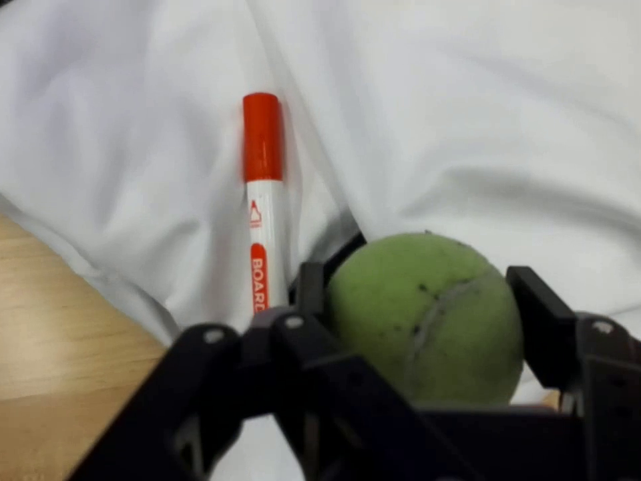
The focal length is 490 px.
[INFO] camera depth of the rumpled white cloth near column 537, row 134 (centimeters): 19.9
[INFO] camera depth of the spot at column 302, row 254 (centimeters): 21.6
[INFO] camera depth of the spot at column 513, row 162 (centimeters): 19.7
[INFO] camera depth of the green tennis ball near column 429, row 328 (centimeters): 13.0
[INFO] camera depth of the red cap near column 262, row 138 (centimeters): 20.7
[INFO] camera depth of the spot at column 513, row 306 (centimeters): 14.2
